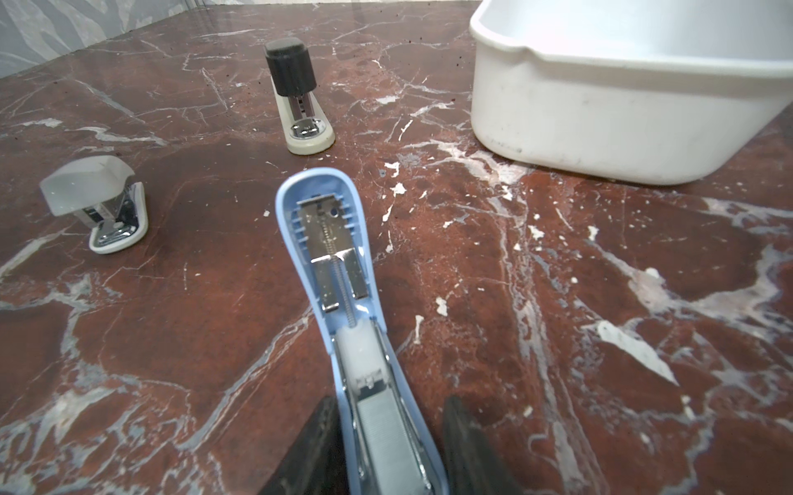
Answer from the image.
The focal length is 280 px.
Say the move that gets the fingers lined up with the white tub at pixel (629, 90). Round it. Answer in a sentence.
Lining up the fingers on the white tub means moving them 11 cm right and 9 cm up.
how far do I still have to push forward to be even with the white tub
Round it. Answer in a sentence.
Counting only the direction the gripper points, the white tub is ahead of the jaw tips by 8 cm.
